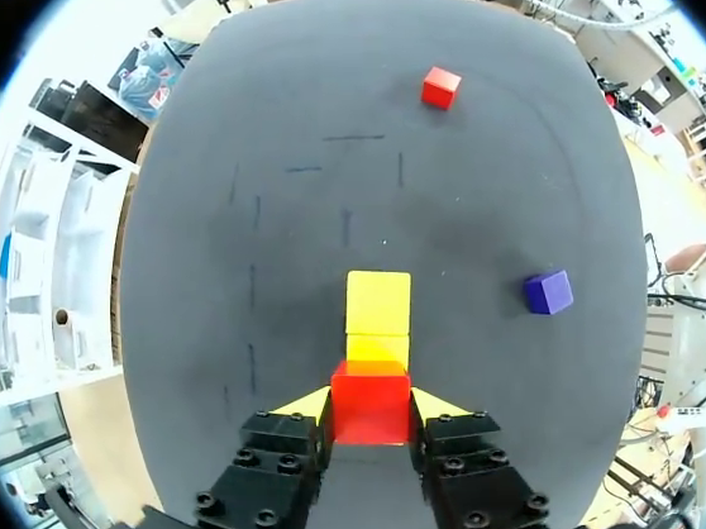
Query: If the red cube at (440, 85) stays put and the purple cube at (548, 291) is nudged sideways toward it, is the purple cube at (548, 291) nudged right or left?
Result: left
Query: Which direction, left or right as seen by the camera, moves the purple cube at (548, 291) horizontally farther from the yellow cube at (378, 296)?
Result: right
